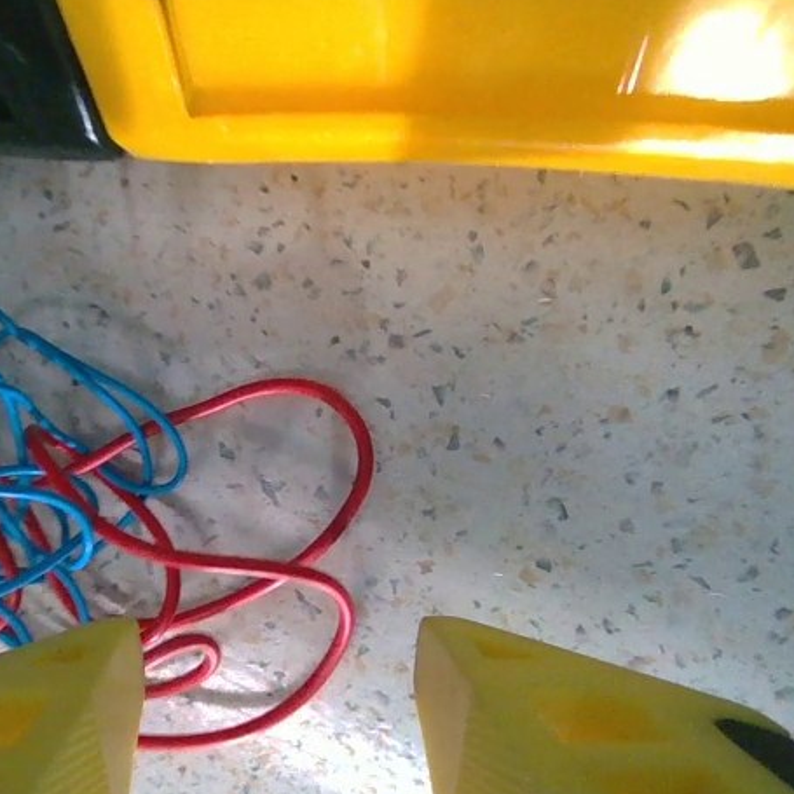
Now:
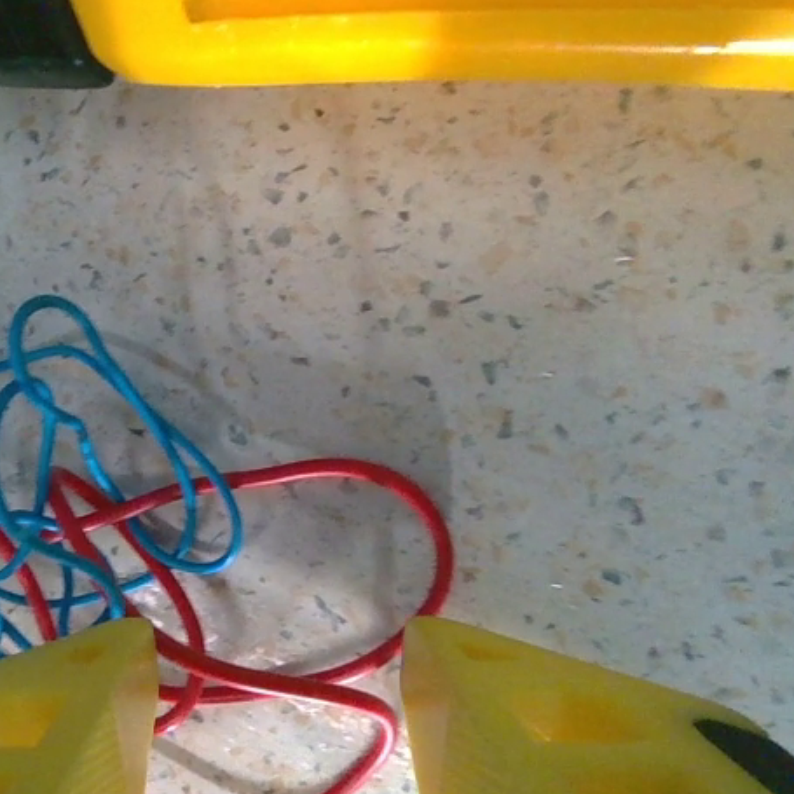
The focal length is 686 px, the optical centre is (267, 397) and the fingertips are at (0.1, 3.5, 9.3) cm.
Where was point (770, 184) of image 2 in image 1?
[657, 240]
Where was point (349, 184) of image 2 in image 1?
[320, 237]
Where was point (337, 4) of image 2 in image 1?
[317, 106]
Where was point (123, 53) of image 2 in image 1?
[133, 136]
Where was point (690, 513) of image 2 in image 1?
[605, 510]
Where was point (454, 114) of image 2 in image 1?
[406, 180]
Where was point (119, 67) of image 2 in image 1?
[129, 146]
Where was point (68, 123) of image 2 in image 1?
[79, 183]
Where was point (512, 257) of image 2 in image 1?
[455, 298]
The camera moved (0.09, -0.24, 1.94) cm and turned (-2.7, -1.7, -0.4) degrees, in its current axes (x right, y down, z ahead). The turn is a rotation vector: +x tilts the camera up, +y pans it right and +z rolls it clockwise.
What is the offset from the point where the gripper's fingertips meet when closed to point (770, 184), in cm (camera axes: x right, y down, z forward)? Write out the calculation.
Same point in image 1: (657, 240)
Lens distortion: small
Corrected for the turn = (657, 240) rotated by (2.7, 1.7, 0.4) degrees = (691, 205)
Disparity in x = 691 - 770 = -79 px
Pixels from centre = 691 - 267 = 424 px
Depth = (focal length * move right - pixels from centre * move ahead) / disparity = (686 * 0.09 - 424 * 1.94) / (-79) = (61.74 - 822.56) / (-79) = -760.82 / (-79) = 9.6 cm
Right of the camera = (x - centre x) * depth / focal length = (770 - 267) * 9.6 / 686 = 7.0 cm
Down from the camera = (y - centre y) * depth / focal length = (184 - 397) * 9.6 / 686 = -3.0 cm
From the fingertips = (right, down, depth) - fingertips = (7.0, -3.0, 9.6) - (0.1, 3.5, 9.3) = (6.9, -6.5, 0.3) cm
Would the fingertips close on that exact spot? no
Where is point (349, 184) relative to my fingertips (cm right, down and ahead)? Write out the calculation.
Same point in image 1: (320, 237)
Lens distortion: small
Corrected for the turn = (320, 237) rotated by (2.7, 1.7, 0.4) degrees = (343, 202)
Disparity in y = 202 - 184 = 18 px
Pixels from centre = 202 - 397 = -195 px
Depth = (focal length * move down - pixels from centre * move ahead) / disparity = (686 * (-0.24) - (-195) * 1.94) / 18 = (-164.64 - (-378.3)) / 18 = 213.66 / 18 = 11.9 cm
Right of the camera = (x - centre x) * depth / focal length = (349 - 267) * 11.9 / 686 = 1.4 cm
Down from the camera = (y - centre y) * depth / focal length = (184 - 397) * 11.9 / 686 = -3.7 cm
From the fingertips = (right, down, depth) - fingertips = (1.4, -3.7, 11.9) - (0.1, 3.5, 9.3) = (1.3, -7.2, 2.6) cm
Would the fingertips close on that exact spot? no
